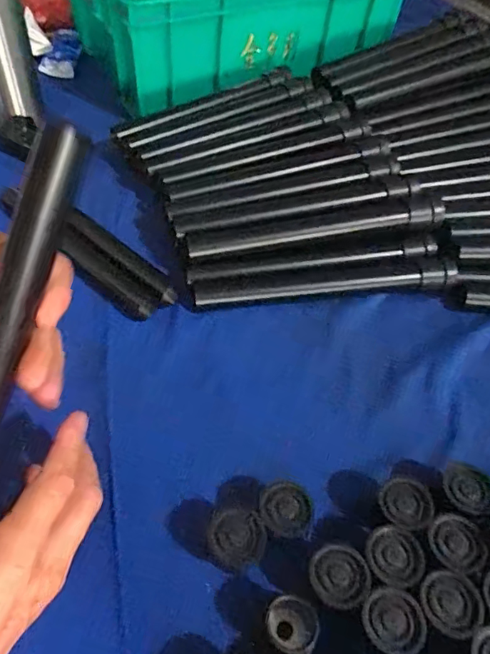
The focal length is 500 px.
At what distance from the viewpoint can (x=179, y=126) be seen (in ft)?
1.89

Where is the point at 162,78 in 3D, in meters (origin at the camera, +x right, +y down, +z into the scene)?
(-0.102, -0.305, 0.619)

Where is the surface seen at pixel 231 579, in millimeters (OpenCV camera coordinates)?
(-9, 162, 312)

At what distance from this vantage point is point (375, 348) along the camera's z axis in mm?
444

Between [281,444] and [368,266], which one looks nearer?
[281,444]

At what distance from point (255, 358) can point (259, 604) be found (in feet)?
0.64

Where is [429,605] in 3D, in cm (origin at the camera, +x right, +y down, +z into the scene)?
(10.7, 16.1, 28.5)

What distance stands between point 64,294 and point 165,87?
1.498 ft

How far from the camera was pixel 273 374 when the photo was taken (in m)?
0.43

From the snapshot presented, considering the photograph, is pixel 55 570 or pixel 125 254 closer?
pixel 55 570

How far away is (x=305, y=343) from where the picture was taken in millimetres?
445

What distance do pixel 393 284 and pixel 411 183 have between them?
113 millimetres

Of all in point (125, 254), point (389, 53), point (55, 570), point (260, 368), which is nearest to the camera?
point (55, 570)

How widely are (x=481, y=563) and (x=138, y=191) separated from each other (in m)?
0.47

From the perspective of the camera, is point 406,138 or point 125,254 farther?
point 406,138

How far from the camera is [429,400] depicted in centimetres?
41.3

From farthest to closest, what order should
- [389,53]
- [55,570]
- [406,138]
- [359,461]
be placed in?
[389,53]
[406,138]
[359,461]
[55,570]

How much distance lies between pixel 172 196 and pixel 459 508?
369 mm

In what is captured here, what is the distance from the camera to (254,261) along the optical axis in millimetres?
469

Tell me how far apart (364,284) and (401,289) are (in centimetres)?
3.8

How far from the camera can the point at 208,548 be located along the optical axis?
0.32 meters

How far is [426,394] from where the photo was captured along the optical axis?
0.42m

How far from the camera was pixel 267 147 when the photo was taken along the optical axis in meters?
0.55
